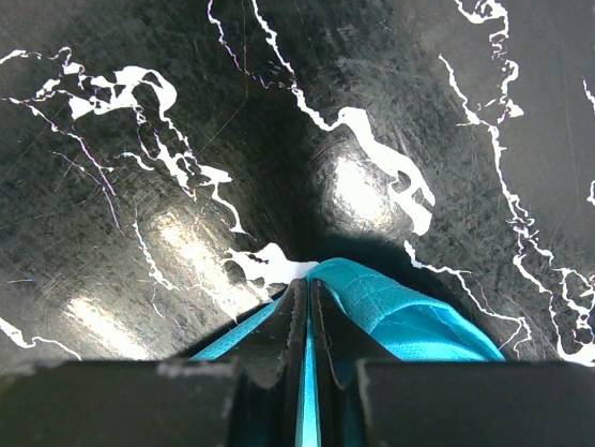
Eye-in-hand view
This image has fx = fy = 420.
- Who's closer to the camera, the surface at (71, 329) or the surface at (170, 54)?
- the surface at (170, 54)
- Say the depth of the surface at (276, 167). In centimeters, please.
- 13.5cm
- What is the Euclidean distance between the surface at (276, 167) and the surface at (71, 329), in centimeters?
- 9.6cm
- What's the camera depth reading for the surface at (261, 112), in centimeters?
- 12.8cm
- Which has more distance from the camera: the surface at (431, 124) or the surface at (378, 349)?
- the surface at (431, 124)
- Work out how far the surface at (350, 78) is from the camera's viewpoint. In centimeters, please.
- 12.6cm
